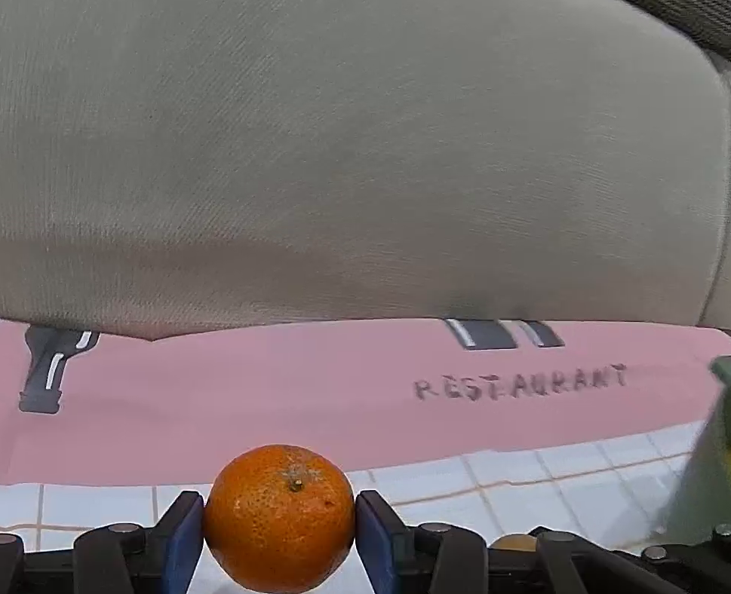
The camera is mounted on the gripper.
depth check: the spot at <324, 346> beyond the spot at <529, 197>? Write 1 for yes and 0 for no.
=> 0
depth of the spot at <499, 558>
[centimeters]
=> 9.2 cm
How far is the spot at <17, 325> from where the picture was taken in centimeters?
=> 28.2 cm
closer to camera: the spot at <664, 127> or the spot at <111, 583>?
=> The spot at <111, 583>
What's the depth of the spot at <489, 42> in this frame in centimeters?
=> 34.8 cm
